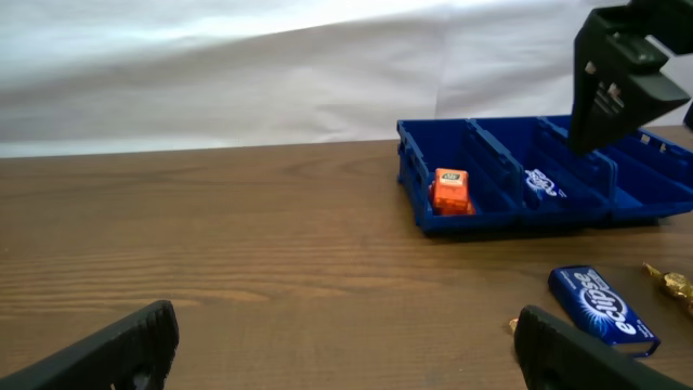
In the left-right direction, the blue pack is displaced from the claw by 22.8 cm to the right.
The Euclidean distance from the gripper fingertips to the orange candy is 32.0 cm.
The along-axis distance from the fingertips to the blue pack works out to 33.5 cm.
